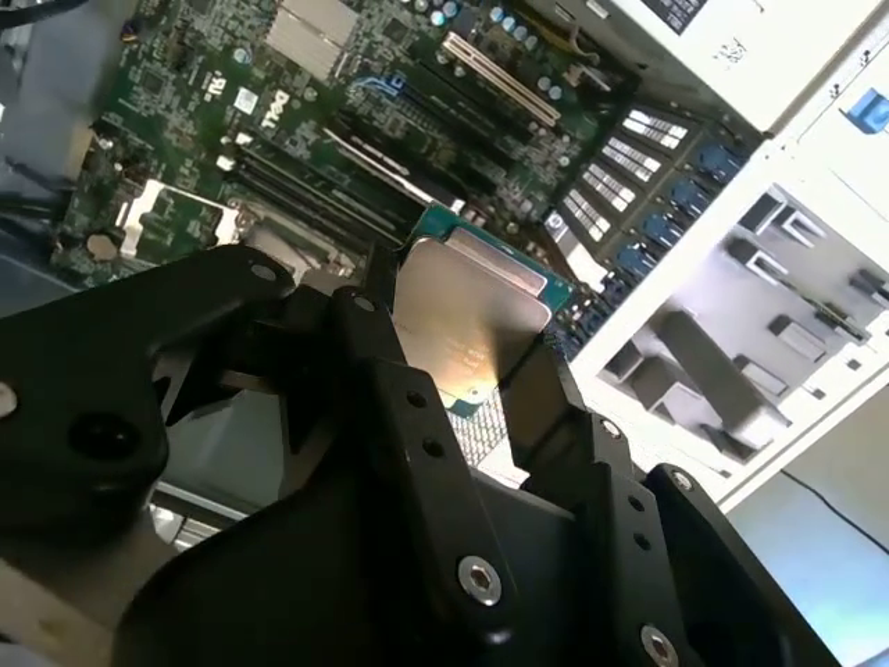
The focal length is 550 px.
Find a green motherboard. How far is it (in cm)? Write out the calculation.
Position in the image: (300, 125)
Edge pixels: (92, 143), (597, 143)
Apparent size = 597 - 92 = 505 px
Actual size ~ 34.0 cm
Distance = focal length * actual size / apparent size = 550 * 34.0 / 505 = 37.0 cm
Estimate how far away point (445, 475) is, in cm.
7.4
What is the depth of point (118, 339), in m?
0.074
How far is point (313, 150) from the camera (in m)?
0.370
